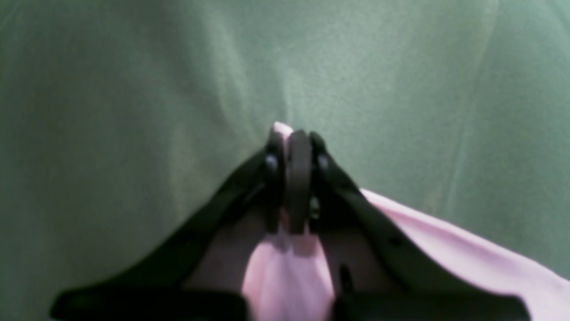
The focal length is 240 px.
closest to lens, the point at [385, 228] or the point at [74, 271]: point at [385, 228]
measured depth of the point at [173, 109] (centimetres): 11
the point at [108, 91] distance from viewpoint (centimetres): 11
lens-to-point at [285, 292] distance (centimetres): 11
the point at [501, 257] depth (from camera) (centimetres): 12
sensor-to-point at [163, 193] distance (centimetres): 10
